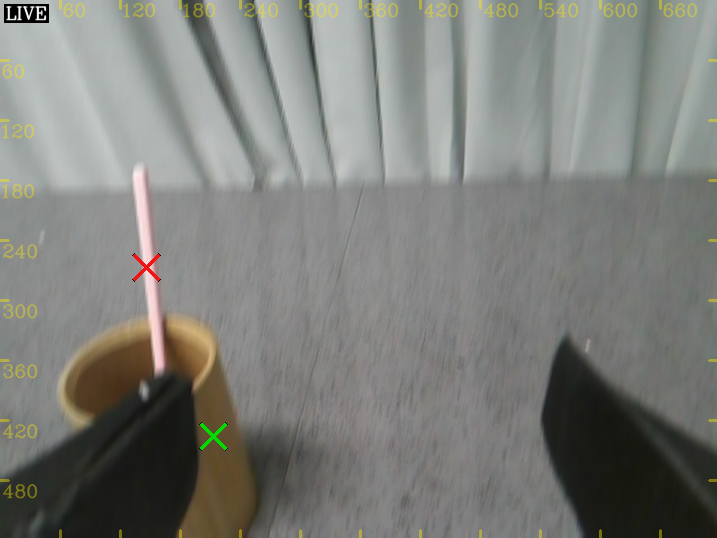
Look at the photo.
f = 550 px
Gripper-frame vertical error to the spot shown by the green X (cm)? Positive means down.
12.5

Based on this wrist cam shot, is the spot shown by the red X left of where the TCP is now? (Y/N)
Y

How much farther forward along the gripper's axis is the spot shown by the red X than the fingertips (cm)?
19.6

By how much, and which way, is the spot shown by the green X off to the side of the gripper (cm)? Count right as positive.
-8.0

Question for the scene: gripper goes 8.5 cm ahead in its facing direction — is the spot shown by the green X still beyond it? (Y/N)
Y

